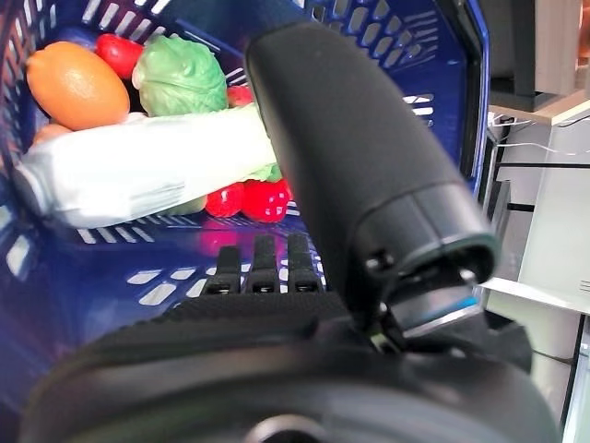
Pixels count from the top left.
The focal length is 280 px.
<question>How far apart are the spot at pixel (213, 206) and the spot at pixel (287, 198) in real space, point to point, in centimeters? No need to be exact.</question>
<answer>Straight line: 11 cm.</answer>
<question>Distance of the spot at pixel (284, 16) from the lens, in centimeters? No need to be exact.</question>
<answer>That's 27 cm.</answer>
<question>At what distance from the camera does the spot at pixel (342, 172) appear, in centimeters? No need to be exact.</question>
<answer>About 6 cm from the camera.</answer>
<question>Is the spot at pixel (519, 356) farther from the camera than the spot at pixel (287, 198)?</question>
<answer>no</answer>
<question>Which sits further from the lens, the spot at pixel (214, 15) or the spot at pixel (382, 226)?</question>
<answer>Looks like the spot at pixel (214, 15).</answer>
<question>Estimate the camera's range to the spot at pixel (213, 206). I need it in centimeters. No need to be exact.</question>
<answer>Roughly 39 cm from the viewpoint.</answer>
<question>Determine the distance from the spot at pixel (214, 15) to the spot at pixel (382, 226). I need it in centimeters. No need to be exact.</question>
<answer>Roughly 31 cm.</answer>
